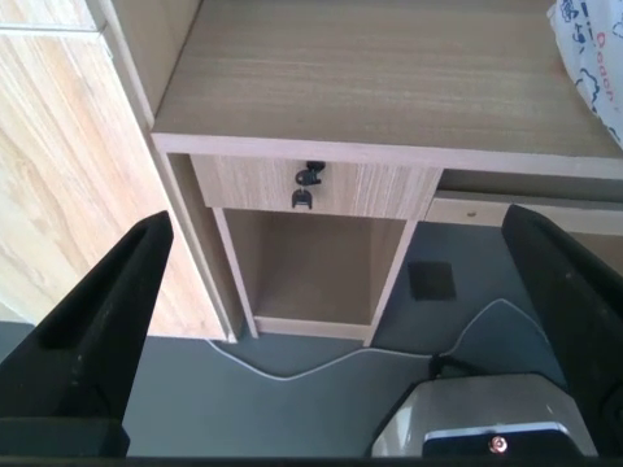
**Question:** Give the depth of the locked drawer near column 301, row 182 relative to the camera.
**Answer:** 47.2 cm.

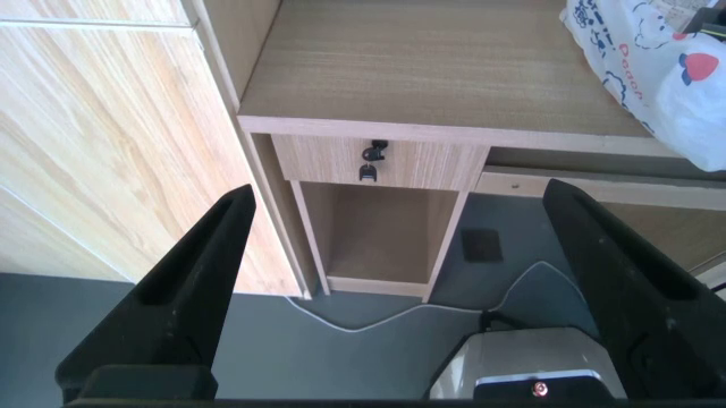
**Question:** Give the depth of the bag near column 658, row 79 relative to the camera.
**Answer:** 36.3 cm.

